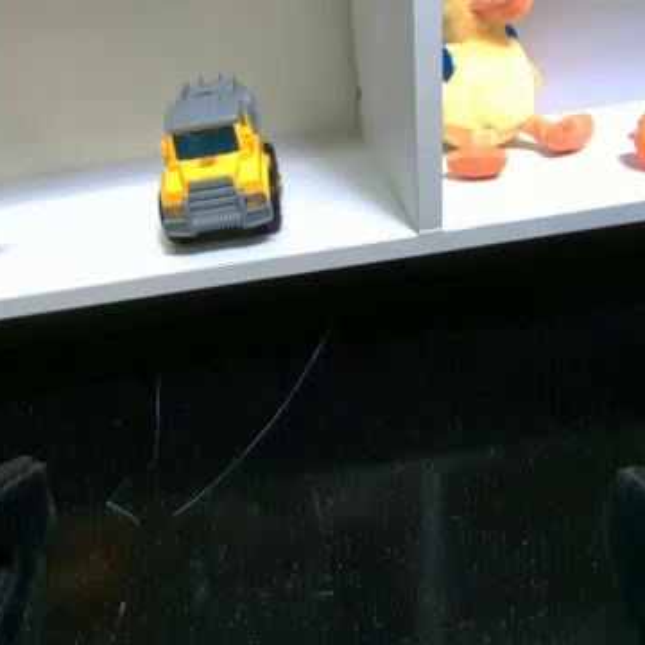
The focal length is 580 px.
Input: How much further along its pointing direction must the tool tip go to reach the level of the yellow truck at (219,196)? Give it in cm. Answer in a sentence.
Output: In the gripper's forward direction, the gap from the tips to the yellow truck at (219,196) measures 21.5 cm.
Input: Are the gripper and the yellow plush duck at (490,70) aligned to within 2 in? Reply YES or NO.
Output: NO
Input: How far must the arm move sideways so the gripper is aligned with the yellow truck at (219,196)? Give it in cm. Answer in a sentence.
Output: Laterally, the yellow truck at (219,196) lies away from the gripper tips by 5.0 cm to the left.
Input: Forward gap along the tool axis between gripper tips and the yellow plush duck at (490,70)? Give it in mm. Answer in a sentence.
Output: The forward offset of the yellow plush duck at (490,70) from the gripper's fingertips along the tool axis is 307 mm.
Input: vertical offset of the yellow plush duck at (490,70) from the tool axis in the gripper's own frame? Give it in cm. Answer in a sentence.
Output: The up/down move of the end effector in its own frame that lines it up with the yellow plush duck at (490,70) is 5.5 cm up.
